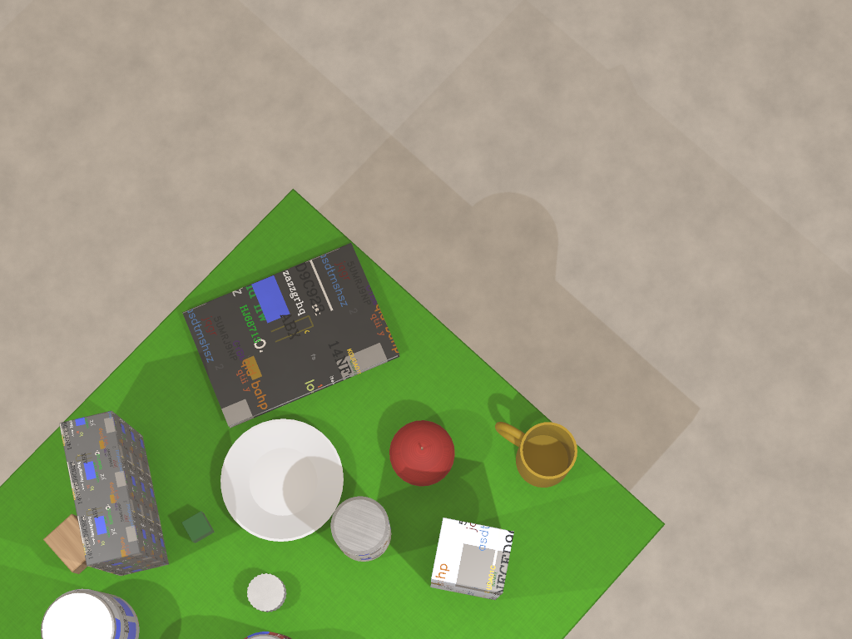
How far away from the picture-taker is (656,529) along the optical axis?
1897 mm

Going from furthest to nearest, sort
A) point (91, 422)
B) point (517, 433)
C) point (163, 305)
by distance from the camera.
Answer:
1. point (163, 305)
2. point (517, 433)
3. point (91, 422)

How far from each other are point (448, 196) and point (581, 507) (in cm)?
85.6

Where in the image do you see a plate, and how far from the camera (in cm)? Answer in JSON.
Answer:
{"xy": [282, 480], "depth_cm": 190.6}

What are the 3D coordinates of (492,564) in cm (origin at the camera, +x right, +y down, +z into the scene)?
(7.1, 26.4, 170.1)

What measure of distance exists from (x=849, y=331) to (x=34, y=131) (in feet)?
4.57

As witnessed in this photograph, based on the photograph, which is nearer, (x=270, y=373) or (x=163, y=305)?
(x=270, y=373)

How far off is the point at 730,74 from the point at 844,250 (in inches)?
13.93

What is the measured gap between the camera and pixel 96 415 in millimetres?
1728

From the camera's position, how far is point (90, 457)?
1719 mm

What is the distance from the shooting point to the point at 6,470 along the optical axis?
2.53 m

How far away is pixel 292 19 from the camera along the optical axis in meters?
2.69

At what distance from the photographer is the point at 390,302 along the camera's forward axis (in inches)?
77.07

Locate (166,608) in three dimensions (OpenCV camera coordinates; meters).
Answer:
(-0.309, 0.344, 1.877)

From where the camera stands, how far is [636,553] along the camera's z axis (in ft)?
6.20

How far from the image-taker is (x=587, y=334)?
8.453ft

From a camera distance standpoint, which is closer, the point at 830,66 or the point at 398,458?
the point at 398,458

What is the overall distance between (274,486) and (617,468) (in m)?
0.80

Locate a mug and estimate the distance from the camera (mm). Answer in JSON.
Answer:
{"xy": [542, 452], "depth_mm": 1913}
